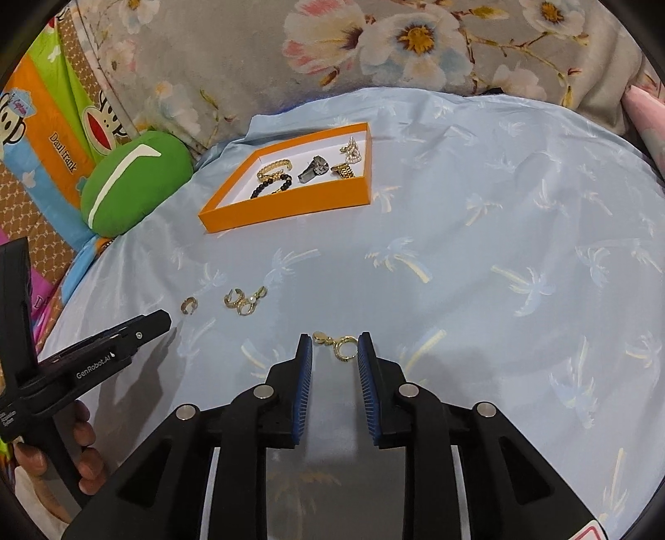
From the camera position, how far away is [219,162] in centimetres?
49.0

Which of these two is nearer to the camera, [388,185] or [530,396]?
[530,396]

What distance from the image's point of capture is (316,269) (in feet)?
0.656

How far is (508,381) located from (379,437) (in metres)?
0.088

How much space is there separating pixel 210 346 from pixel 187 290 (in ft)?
0.290

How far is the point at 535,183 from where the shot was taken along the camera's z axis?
7.53 inches

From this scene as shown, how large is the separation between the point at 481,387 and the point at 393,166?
0.263 metres

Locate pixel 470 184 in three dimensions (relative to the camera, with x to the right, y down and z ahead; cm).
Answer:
(13.8, -9.6, 22.2)

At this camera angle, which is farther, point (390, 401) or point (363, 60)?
point (363, 60)

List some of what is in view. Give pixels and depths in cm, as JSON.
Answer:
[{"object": "gold charm earring", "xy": [341, 345], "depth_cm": 14.8}]

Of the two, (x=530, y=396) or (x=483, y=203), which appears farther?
(x=483, y=203)

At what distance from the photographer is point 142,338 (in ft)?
0.460

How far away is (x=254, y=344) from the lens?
0.166 m

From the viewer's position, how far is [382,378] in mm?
85

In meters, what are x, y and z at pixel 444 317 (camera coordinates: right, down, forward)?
(0.066, 0.023, 0.142)

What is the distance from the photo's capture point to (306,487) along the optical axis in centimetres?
9.6

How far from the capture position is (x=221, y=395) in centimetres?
14.3

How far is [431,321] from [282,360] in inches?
3.67
